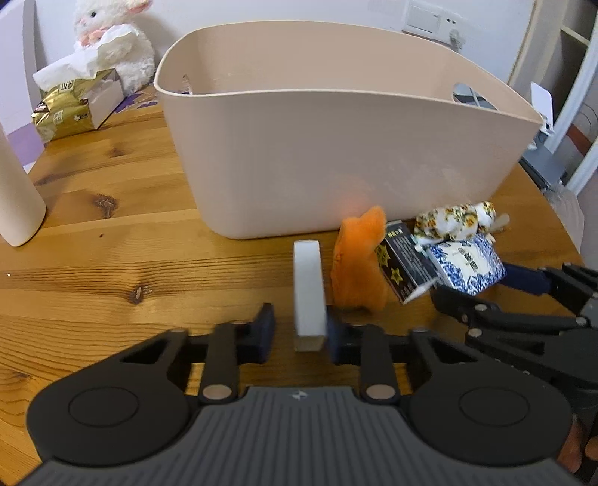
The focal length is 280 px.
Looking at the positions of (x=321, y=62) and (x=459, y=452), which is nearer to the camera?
(x=459, y=452)

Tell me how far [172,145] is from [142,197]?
81 mm

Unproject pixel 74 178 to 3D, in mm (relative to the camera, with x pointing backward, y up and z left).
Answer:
(-237, 75, 260)

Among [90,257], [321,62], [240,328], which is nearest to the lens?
[240,328]

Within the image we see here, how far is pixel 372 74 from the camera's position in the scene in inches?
11.24

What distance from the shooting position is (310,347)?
14.2cm

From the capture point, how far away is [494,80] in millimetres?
198

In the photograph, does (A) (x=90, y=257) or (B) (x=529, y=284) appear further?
(A) (x=90, y=257)

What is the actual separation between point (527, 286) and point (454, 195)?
95mm

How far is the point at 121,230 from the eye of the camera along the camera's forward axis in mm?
200

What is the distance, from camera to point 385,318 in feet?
0.569

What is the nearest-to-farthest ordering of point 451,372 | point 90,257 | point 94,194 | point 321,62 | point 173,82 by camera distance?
point 451,372 → point 173,82 → point 90,257 → point 94,194 → point 321,62

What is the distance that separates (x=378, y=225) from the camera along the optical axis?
6.61 inches

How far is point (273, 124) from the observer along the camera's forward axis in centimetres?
11.3

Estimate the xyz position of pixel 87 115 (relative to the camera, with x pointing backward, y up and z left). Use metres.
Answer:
(-0.271, 0.178, 0.295)

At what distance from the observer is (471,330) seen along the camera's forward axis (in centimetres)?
11.1

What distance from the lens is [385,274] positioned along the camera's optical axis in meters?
0.189

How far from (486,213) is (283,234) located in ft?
0.500

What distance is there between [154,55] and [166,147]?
347 mm

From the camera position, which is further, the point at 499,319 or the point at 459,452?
the point at 499,319

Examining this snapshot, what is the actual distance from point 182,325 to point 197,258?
51 millimetres

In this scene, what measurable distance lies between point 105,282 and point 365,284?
18.7cm

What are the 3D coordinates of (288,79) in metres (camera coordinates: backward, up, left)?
(-0.274, 0.185, 0.013)
